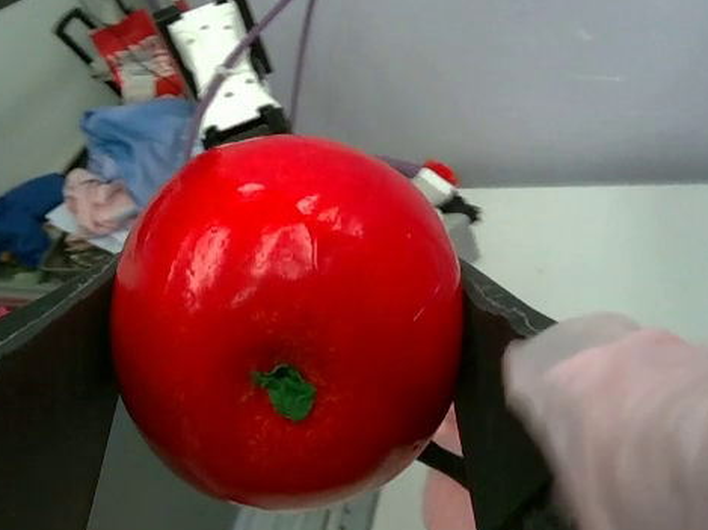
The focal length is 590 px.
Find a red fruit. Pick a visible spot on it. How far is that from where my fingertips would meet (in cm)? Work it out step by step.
Where the fingertips would meet: pixel (293, 264), depth ≈ 14.9 cm
Red fruit: pixel (289, 296), depth ≈ 9.8 cm
Ahead = object depth − fingertip depth = 9.8 − 14.9 = -5.1 cm
Right of the fingertips ≈ 0.1 cm
Down from the fingertips ≈ 0.0 cm
Distance = √(ahead² + right² + down²) = √((-5.1)² + 0.1² + 0.0²) = 5.1 cm
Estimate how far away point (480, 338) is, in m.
0.11
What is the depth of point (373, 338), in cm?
10.0
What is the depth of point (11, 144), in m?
2.48
